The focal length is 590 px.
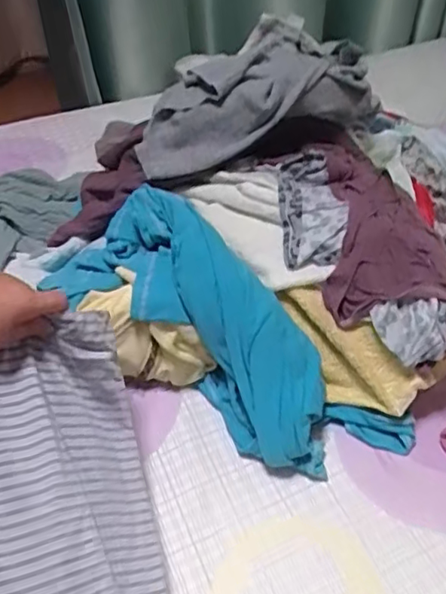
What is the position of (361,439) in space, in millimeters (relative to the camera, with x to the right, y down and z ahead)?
(159, 164, 674)

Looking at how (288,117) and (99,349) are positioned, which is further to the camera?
(288,117)

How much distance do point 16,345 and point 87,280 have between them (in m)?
0.197

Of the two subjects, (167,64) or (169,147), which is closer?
(169,147)

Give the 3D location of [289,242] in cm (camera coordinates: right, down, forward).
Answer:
(8.0, -6.6, 70.9)

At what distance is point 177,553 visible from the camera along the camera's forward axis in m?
0.587

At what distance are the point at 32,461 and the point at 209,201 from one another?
0.388 meters

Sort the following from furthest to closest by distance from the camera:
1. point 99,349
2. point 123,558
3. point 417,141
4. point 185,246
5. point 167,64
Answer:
1. point 167,64
2. point 417,141
3. point 185,246
4. point 99,349
5. point 123,558

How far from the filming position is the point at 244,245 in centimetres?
73.7

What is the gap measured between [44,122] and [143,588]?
2.881 ft

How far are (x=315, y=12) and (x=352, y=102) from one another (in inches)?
33.26

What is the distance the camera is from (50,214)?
91.1 cm

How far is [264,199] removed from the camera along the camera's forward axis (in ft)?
2.419

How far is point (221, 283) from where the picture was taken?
0.652 meters

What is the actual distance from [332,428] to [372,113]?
44.0 centimetres

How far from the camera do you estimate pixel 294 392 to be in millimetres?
636

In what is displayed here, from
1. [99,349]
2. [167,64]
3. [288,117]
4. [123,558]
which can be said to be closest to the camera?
[123,558]

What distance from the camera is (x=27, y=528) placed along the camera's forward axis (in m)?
0.501

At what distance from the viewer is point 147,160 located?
2.541 ft

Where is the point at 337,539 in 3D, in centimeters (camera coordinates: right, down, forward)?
(11.6, 24.6, 59.3)

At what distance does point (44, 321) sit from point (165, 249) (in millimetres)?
192

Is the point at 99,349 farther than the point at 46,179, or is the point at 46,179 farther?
the point at 46,179

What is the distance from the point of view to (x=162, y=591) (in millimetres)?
529
